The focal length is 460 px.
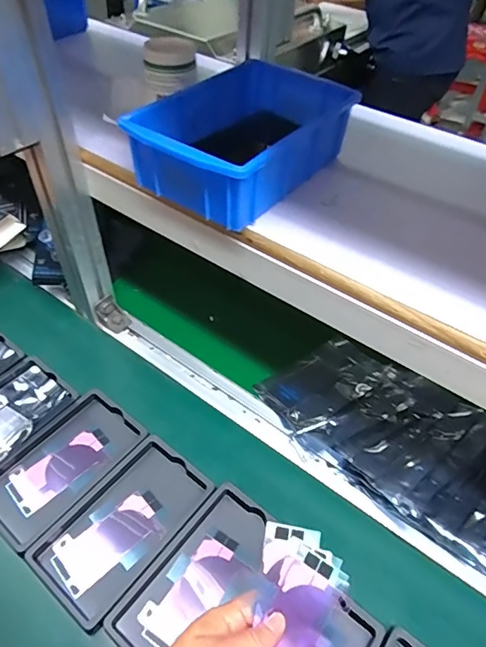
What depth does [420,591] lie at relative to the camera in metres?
0.432

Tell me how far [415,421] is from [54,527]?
0.379 meters

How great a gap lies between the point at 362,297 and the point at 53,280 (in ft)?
1.484

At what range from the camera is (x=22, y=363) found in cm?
54.9

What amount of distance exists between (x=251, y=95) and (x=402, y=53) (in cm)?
100.3

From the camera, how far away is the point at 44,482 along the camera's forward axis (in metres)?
0.470

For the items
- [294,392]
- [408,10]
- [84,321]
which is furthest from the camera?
[408,10]

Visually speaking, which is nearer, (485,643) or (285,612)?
(285,612)

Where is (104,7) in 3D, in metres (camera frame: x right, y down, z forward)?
(-0.480, -1.099, 1.610)

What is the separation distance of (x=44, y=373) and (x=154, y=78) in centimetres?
34.7

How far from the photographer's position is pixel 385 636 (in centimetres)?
37.9

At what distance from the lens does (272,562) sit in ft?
1.152

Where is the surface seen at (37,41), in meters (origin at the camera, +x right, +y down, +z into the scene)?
(-0.177, -0.243, 0.400)

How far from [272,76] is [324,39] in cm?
92.8

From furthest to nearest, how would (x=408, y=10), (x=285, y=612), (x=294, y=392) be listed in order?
(x=408, y=10) → (x=294, y=392) → (x=285, y=612)

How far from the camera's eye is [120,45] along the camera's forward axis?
0.784m

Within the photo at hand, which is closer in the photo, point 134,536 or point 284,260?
point 284,260

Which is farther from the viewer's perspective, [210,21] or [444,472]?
[210,21]

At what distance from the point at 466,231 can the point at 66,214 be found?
0.418m

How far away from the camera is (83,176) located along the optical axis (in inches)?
19.10

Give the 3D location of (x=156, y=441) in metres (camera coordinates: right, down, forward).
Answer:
(-0.092, 0.126, 0.492)

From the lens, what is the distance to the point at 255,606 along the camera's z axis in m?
0.338

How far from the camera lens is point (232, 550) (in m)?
0.433
